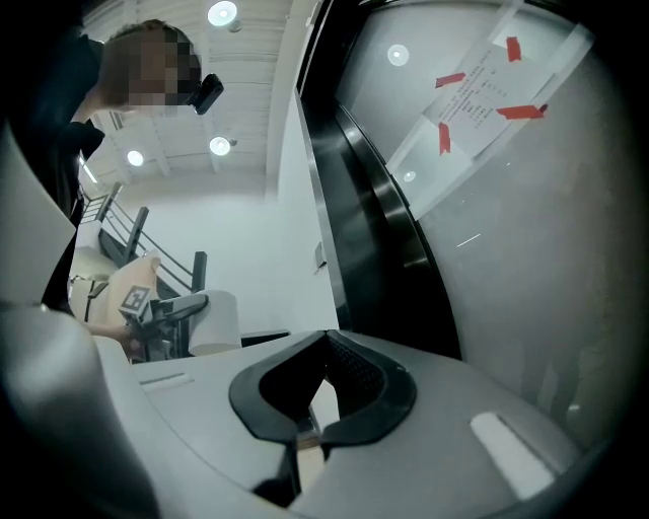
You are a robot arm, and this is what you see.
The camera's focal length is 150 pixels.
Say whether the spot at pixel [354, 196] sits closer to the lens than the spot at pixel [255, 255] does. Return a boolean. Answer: true
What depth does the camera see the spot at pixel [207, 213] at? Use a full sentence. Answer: The distance from the camera to the spot at pixel [207, 213] is 3527 millimetres.
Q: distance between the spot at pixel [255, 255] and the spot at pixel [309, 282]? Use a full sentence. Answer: The spot at pixel [255, 255] and the spot at pixel [309, 282] are 3108 millimetres apart.
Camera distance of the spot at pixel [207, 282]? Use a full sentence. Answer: The estimated depth of the spot at pixel [207, 282] from the camera is 2956 millimetres.
